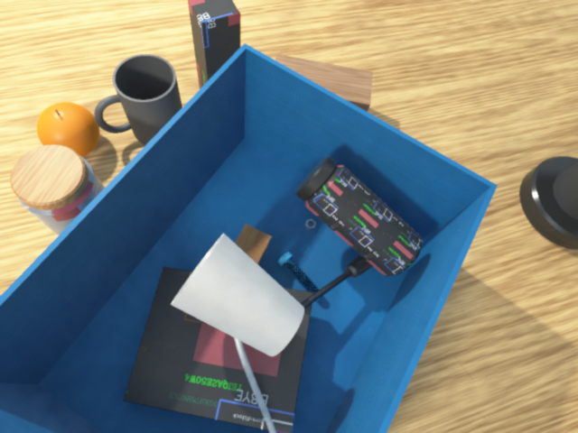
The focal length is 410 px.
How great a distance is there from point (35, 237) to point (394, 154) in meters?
0.440

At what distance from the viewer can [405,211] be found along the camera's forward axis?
51.2 cm

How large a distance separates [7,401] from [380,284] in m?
0.402

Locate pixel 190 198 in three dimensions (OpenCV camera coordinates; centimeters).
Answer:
(-12.8, -2.4, 52.9)

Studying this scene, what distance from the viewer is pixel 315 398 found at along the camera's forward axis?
460 millimetres

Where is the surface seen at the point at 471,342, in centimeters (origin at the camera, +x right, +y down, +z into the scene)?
(22.8, 15.7, 50.8)

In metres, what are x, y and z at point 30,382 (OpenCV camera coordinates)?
(-0.266, 0.171, 0.418)

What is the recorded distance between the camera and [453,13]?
74.7 cm

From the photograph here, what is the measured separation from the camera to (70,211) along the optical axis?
0.420 meters

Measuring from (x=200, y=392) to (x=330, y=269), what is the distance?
0.212m

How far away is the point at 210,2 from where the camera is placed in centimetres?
45.5

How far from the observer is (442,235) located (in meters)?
0.469

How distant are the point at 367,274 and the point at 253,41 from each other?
421 mm

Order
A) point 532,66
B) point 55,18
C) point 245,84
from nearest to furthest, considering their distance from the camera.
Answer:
point 245,84
point 55,18
point 532,66

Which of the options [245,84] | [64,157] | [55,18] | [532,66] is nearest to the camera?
[64,157]

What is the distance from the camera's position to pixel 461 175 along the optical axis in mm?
409

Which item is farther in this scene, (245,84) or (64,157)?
(245,84)

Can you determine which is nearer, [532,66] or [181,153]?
[181,153]

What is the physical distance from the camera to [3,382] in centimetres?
37.2

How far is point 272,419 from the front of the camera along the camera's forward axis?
1.346 feet

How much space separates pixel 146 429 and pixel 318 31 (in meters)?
0.634

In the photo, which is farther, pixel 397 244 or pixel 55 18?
pixel 55 18

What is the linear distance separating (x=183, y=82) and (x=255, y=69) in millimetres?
208
